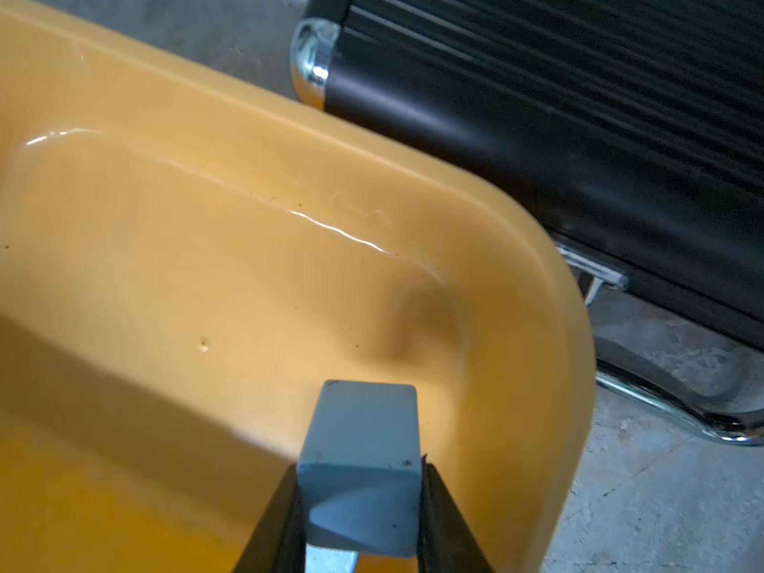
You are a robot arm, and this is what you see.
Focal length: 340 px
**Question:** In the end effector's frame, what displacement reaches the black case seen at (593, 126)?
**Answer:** 5.5 centimetres right; 8.5 centimetres up; 2.4 centimetres forward.

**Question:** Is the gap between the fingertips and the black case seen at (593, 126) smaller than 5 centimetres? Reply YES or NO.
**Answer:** NO.

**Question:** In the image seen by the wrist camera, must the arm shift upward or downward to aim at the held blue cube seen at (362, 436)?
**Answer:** Up.

